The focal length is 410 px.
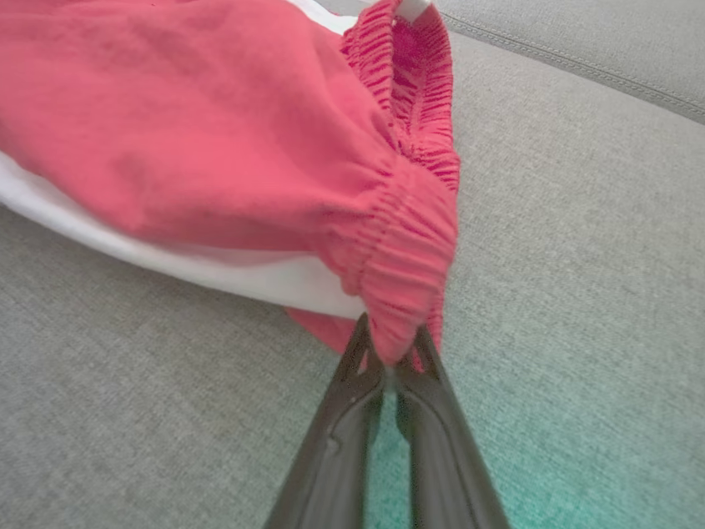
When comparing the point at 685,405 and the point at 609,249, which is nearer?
the point at 685,405

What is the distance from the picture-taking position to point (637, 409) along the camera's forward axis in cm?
11.0

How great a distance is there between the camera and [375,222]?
0.281ft

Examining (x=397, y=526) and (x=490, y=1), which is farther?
(x=490, y=1)

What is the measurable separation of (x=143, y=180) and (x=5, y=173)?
2.23 inches

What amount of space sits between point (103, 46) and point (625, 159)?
0.228 meters

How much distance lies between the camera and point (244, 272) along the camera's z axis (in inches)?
4.52

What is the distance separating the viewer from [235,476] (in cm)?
10.0

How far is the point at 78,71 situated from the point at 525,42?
0.429 metres

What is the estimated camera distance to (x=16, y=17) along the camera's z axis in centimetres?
17.2

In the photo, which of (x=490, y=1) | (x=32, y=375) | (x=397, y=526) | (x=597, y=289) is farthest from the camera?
(x=490, y=1)

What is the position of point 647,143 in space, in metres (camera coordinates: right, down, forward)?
(0.160, -0.066, 0.212)

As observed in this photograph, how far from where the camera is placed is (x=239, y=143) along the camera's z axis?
0.383ft

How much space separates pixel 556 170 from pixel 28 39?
0.220 meters

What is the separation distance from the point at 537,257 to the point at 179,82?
0.133 meters

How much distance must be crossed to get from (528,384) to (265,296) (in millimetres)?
79

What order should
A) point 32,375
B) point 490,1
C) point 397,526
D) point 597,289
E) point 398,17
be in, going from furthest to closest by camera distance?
point 490,1, point 398,17, point 597,289, point 32,375, point 397,526

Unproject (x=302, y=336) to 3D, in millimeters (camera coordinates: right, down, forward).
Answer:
(-15, 21, 121)

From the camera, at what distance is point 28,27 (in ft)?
0.554

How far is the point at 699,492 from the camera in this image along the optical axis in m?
0.096

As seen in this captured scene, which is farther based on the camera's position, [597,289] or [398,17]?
[398,17]

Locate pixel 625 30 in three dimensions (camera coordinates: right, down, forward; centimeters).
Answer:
(28.9, -24.9, 41.9)

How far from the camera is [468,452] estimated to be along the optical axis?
6.2 cm
